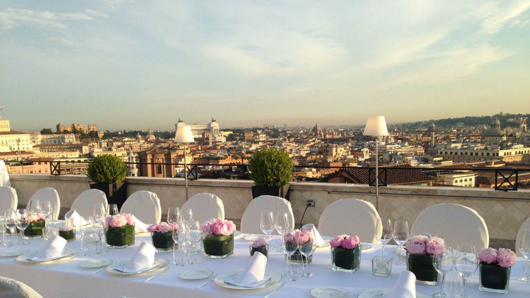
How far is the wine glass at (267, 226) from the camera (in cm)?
191.4
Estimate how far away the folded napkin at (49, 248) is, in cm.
199.3
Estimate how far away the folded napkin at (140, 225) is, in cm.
253.9
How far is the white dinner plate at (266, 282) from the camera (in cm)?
160.9
